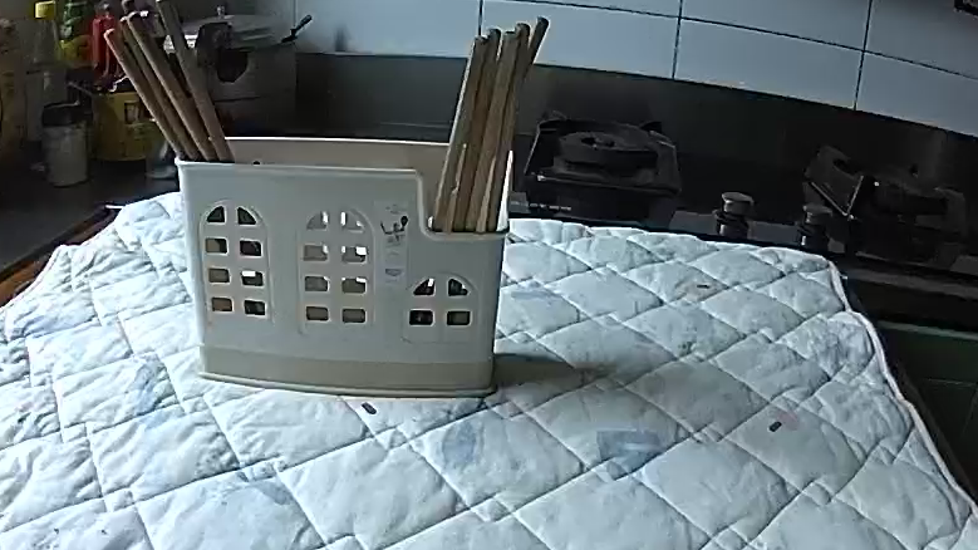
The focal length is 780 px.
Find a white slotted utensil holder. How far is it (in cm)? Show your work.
Position in the image: (325, 283)
Opposite edges: (190, 263), (500, 271)
Apparent size = sqrt((500 - 190)^2 + (271 - 263)^2) = 310 px
Physical size ≈ 18.6 cm
Distance = focal length * physical size / apparent size = 780 * 18.6 / 310 = 46.8 cm
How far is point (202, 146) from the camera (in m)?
0.404
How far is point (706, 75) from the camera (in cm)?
119.8
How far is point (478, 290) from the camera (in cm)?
45.2
